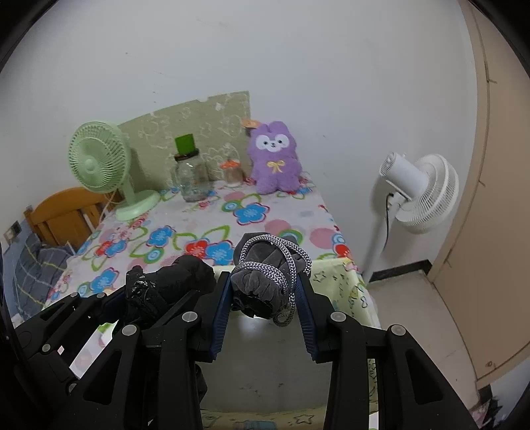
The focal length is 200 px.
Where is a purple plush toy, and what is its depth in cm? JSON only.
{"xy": [277, 169], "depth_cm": 51.0}
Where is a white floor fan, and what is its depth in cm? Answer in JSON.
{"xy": [426, 185], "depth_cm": 47.0}
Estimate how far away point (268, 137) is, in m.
0.526
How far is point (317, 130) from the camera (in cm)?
58.2
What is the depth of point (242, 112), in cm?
54.7
